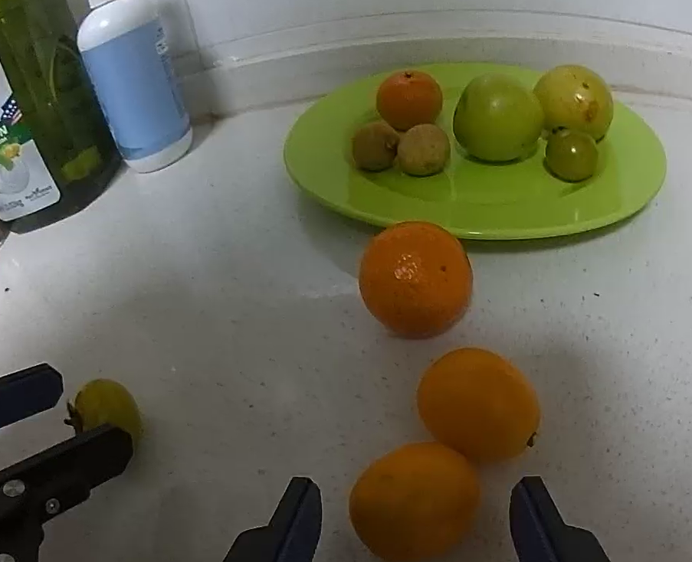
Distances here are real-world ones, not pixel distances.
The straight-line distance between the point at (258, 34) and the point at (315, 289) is 25.9 centimetres.
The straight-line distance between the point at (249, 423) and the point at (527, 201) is 15.9 centimetres.
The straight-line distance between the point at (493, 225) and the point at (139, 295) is 17.4 centimetres.
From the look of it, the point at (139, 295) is 22.9 centimetres from the camera.
